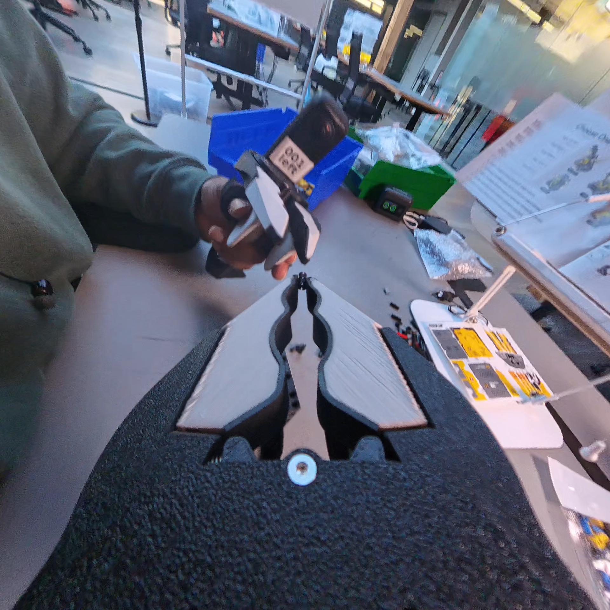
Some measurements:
1. Taking the spot at (10,159) as the closer one, how much farther is the spot at (282,3) (centimetres)? Leave out the unit.
155.3
2. What's the distance from my viewpoint to the spot at (0,341) (centimetres)? Leave out the unit.
16.3
3. please estimate depth for the spot at (588,462)
Use centimetres. Leave out the unit.
32.8
4. How far off is the spot at (41,162) from whoever took this picture (centimetres)? Leave out the unit.
22.4
5. Can you estimate how far the spot at (41,162) is from the spot at (588,462) (centimetres)? Leave out the unit.
68.6
